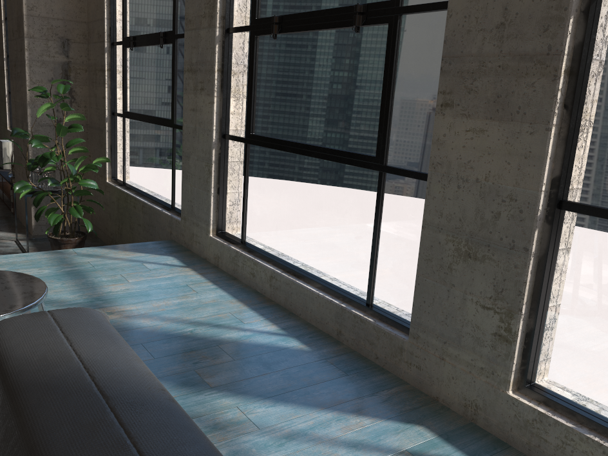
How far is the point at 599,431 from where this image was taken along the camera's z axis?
5.57 feet

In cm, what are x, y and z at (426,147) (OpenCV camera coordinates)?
(47, -31, 220)

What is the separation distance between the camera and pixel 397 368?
232 centimetres

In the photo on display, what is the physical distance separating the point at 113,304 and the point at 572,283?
2113 millimetres

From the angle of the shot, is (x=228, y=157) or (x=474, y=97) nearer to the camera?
(x=474, y=97)

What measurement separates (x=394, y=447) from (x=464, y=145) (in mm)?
1030

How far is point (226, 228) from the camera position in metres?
3.62

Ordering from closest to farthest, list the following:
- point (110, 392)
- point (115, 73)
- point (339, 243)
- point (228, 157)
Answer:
point (110, 392) → point (339, 243) → point (228, 157) → point (115, 73)

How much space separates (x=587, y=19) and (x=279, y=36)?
5.49ft

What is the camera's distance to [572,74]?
66.3 inches

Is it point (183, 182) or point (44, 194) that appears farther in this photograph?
point (44, 194)

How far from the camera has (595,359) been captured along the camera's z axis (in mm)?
1719

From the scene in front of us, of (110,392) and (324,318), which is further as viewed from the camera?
(324,318)

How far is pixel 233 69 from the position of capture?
3.40 m

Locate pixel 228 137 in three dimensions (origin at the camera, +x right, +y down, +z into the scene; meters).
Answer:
(-0.46, -0.55, 3.49)

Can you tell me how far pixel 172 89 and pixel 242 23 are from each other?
1074 mm

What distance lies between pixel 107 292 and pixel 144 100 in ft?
7.00

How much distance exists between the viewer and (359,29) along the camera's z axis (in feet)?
8.03

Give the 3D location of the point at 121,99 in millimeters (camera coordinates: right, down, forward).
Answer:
(-1641, -1155, 5117)

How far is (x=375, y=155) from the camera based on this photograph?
7.96ft

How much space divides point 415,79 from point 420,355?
107cm

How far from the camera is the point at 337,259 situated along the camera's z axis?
2.71 metres

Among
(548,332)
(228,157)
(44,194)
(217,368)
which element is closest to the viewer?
(548,332)
